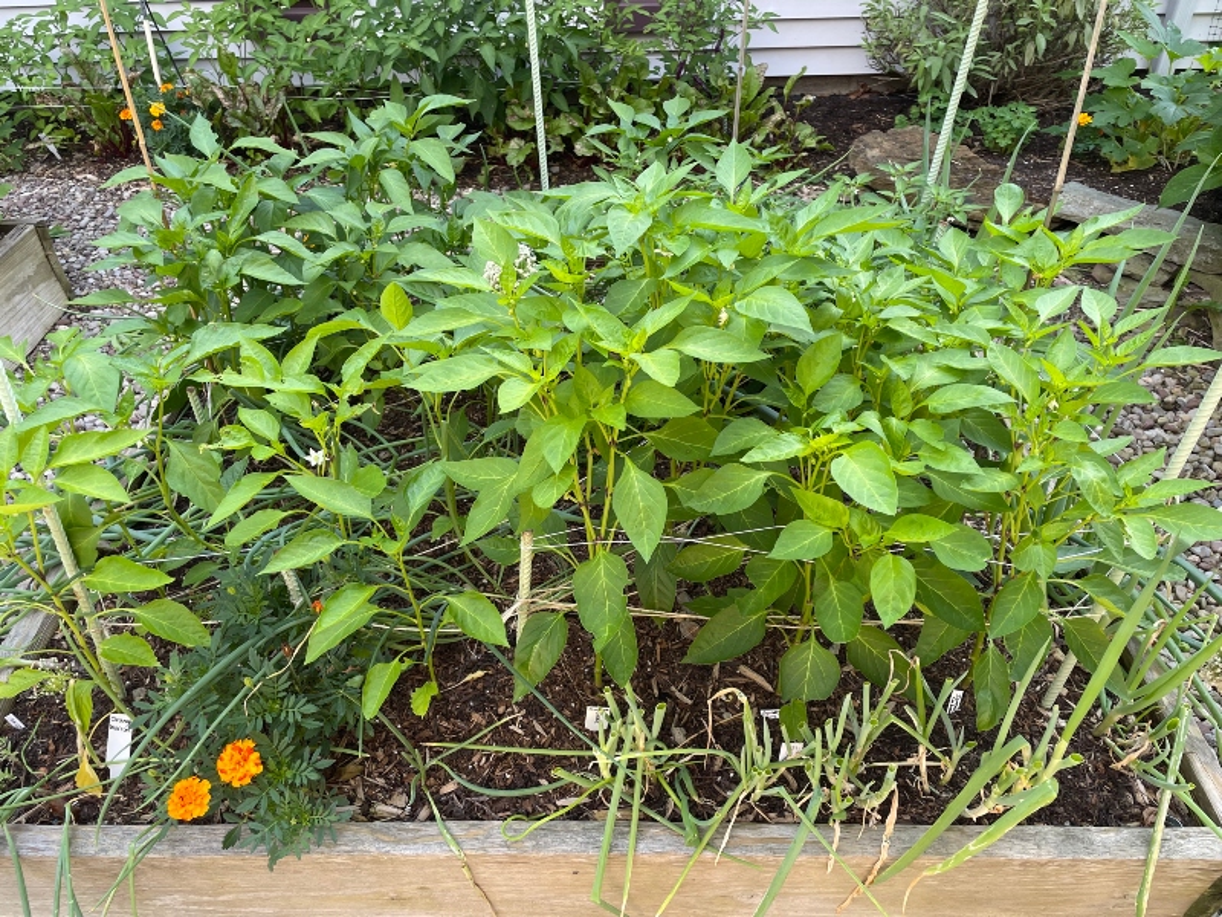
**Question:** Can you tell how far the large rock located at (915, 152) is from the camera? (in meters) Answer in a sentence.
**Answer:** From the viewpoint of this photo, the large rock located at (915, 152) is 3.60 metres away.

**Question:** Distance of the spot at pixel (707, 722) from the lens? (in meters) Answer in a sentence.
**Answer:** As far as I can tell, the spot at pixel (707, 722) is 1.77 metres from the camera.

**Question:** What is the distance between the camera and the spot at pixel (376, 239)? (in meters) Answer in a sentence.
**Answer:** The image puts the spot at pixel (376, 239) at a depth of 1.95 metres.

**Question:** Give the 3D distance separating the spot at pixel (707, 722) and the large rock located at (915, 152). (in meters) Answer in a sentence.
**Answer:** Measured in 3D, the distance from the spot at pixel (707, 722) to the large rock located at (915, 152) is 2.26 metres.

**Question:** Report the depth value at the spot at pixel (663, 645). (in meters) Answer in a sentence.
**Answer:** From the viewpoint of this photo, the spot at pixel (663, 645) is 1.85 metres away.

